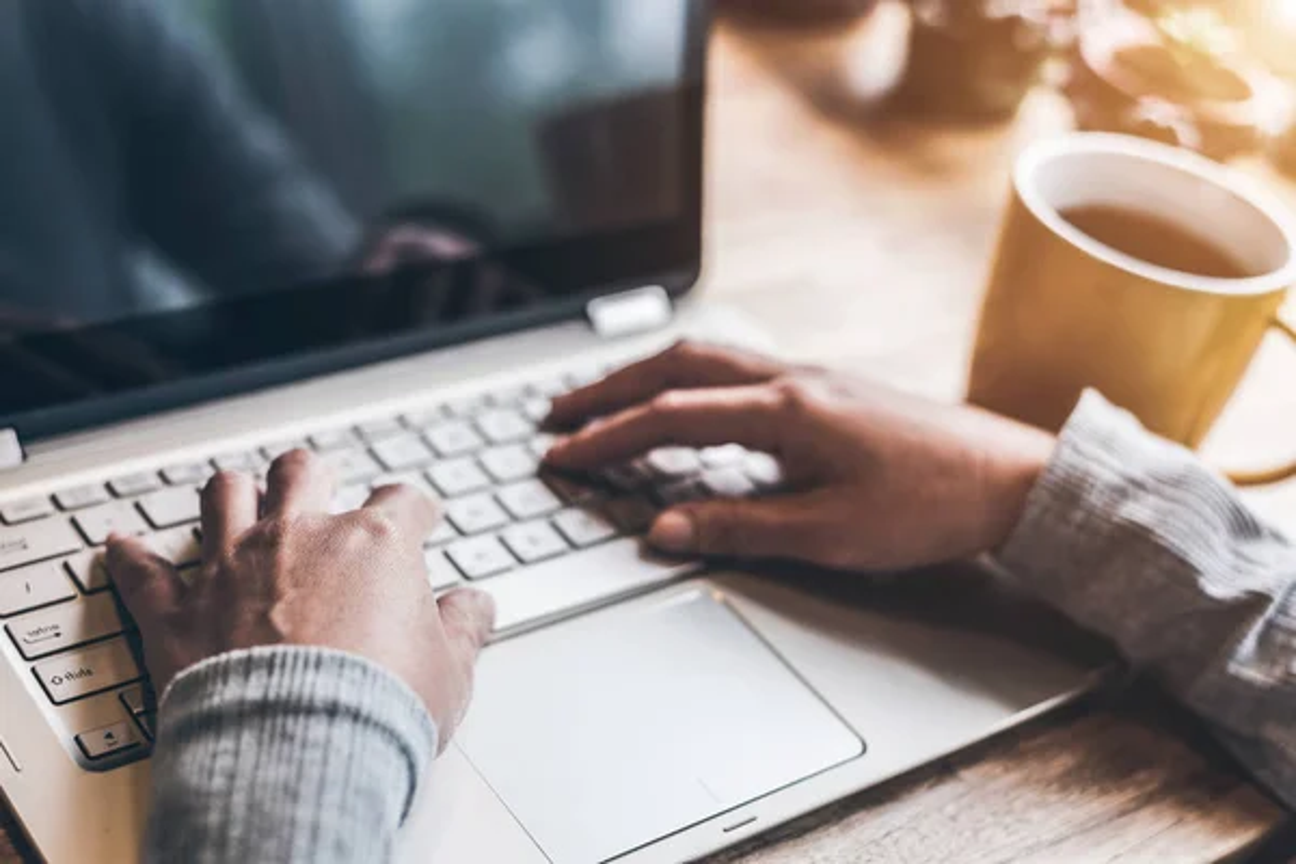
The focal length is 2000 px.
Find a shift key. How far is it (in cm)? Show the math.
Position in the image: (87, 670)
Endpoints: (39, 681), (135, 662)
Size in the image = sqrt((135 - 39)^2 + (681 - 662)^2) = 98 px
True size: about 3.1 cm
Depth = focal length * true size / size in the image = 2000 * 3.1 / 98 = 63.3 cm
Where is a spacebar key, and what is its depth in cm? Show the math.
Position in the image: (579, 582)
Endpoints: (495, 603), (698, 562)
Size in the image = sqrt((698 - 495)^2 + (603 - 562)^2) = 207 px
True size: about 7.3 cm
Depth = focal length * true size / size in the image = 2000 * 7.3 / 207 = 70.5 cm
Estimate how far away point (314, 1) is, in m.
0.717
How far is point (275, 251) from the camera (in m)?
0.741
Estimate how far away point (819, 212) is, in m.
0.948
